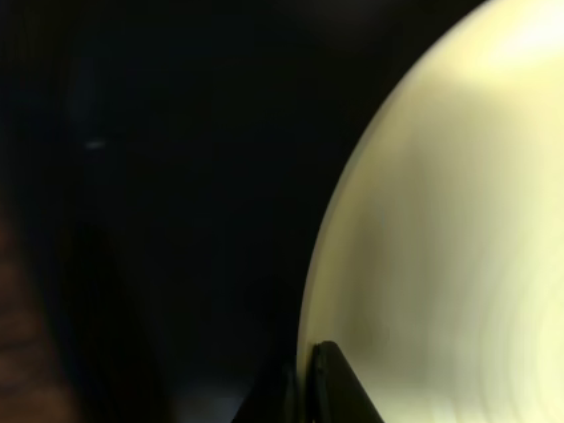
Figure out whether the surface at [464, 225] or the surface at [318, 393] is nearer the camera. The closer one is the surface at [318, 393].
In this picture, how far from the camera is the surface at [7, 129]? It's about 106 millimeters away.
Estimate the distance from the camera to the surface at [186, 222]. Looks like 107 millimeters.
From where this photo was taken, how far away is the surface at [353, 226]? Roughly 99 millimeters.
How far back from the lens is the surface at [428, 132]? About 100 millimeters.
